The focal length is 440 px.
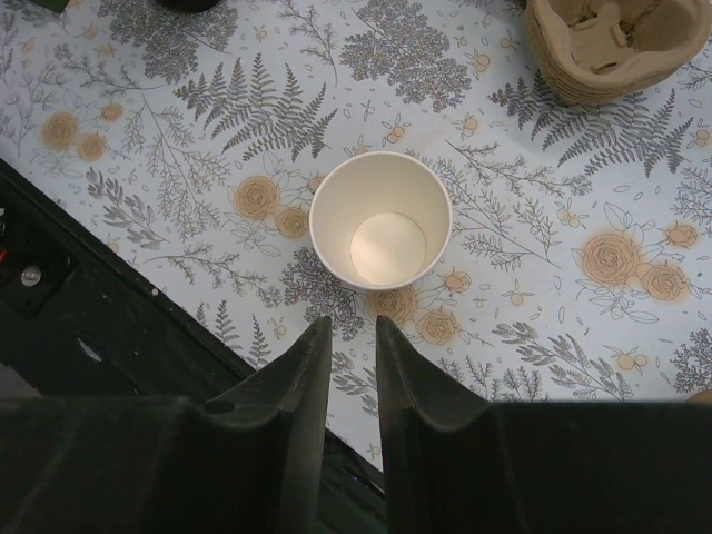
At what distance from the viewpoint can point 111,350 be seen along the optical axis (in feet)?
1.23

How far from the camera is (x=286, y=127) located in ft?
1.27

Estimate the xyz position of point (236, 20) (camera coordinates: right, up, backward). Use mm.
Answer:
(-114, 239, -412)

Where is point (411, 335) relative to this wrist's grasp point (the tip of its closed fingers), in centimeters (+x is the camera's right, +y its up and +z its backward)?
(4.4, -3.1, -19.4)

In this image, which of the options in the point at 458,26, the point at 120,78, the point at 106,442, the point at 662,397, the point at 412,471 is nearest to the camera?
the point at 106,442

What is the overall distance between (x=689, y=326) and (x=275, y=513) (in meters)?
0.36

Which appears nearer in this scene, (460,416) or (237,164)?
(460,416)

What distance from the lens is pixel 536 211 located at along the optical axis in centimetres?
34.5

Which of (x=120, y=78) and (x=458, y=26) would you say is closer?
(x=458, y=26)

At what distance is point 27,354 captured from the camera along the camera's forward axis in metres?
0.38

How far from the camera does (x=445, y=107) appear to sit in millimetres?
370

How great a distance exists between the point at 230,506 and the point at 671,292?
370mm

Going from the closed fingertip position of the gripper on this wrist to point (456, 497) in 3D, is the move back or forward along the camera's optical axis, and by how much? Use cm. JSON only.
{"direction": "back", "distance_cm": 10.0}

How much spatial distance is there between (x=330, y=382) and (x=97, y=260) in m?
0.24

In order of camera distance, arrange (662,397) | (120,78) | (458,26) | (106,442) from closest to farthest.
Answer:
1. (106,442)
2. (662,397)
3. (458,26)
4. (120,78)

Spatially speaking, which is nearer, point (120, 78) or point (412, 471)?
point (412, 471)

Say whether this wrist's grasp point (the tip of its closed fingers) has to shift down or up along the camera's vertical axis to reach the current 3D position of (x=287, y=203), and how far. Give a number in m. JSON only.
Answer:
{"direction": "up", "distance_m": 0.078}

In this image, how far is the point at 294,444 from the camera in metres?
0.07

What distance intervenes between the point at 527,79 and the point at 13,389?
1.708 ft

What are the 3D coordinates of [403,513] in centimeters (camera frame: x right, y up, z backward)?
(0.8, -4.2, -7.5)

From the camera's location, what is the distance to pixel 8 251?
397 mm

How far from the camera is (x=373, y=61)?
1.264 ft

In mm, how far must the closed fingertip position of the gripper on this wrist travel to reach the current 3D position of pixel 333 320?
205

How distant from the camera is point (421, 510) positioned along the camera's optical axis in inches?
2.55

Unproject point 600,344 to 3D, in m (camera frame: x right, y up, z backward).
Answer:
(0.182, -0.054, -0.323)

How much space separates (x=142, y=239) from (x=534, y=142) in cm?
34.5

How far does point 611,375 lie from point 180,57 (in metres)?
0.46
